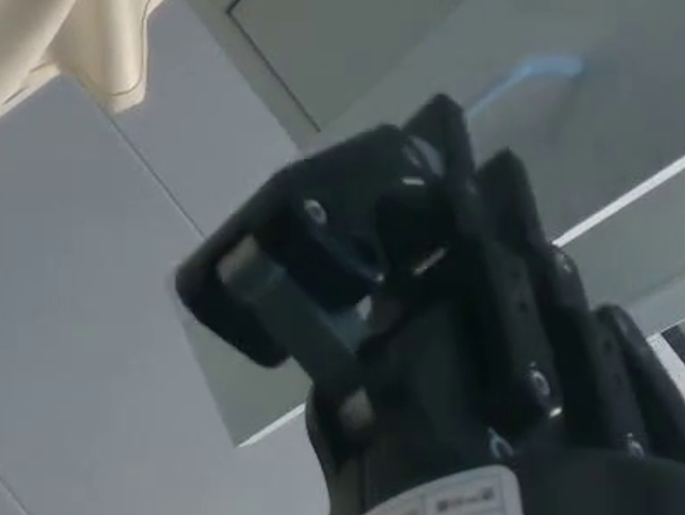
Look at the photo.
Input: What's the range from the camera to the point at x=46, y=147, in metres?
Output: 1.35 m
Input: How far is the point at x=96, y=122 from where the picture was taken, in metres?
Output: 1.36 m
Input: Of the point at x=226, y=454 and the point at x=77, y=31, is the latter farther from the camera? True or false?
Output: False
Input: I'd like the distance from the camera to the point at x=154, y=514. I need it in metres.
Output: 1.33 m
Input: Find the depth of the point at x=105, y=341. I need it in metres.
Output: 1.34 m
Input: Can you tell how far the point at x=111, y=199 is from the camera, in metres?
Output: 1.36 m
